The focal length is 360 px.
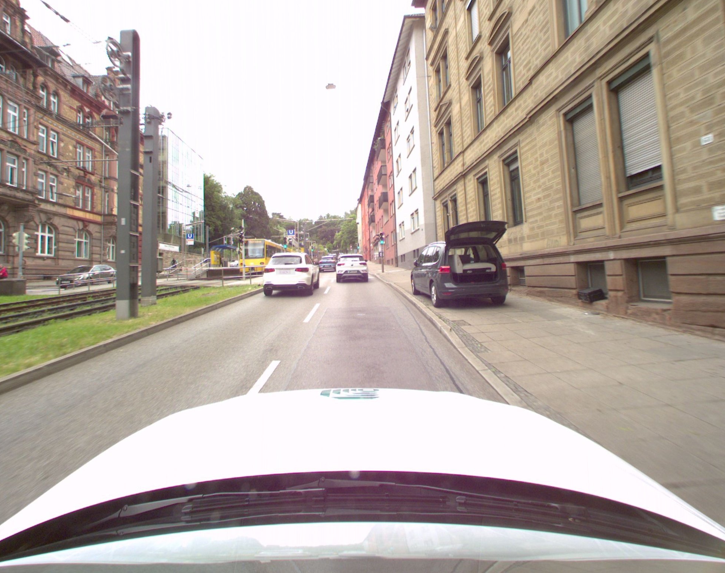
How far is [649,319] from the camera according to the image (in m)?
6.41

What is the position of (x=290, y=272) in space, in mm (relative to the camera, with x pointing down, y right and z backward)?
(-510, -2523, -12400)

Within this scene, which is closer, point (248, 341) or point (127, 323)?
point (248, 341)

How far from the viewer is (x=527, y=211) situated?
10155 mm

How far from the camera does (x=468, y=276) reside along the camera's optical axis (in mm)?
9916

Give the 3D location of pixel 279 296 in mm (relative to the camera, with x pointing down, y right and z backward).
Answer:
(326, -3043, -12993)

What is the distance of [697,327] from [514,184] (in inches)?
273

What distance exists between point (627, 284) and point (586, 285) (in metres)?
1.32

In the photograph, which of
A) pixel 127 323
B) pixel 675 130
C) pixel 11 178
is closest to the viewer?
pixel 675 130

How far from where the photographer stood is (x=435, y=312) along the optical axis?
861 centimetres

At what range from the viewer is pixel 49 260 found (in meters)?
28.0

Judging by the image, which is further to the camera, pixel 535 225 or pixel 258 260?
pixel 258 260

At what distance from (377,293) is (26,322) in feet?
34.6

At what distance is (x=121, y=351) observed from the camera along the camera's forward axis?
5.86m

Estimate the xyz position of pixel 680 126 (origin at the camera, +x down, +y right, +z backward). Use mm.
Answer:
(-2400, 4804, -5509)

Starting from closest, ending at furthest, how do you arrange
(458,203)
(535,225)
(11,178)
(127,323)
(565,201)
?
(127,323), (565,201), (535,225), (458,203), (11,178)

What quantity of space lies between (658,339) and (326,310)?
7029 mm

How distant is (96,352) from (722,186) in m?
9.31

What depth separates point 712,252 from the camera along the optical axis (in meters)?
5.25

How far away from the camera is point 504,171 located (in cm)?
1144

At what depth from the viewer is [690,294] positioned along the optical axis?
5.67 meters

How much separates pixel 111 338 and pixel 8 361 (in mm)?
1433

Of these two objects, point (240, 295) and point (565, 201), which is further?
point (240, 295)
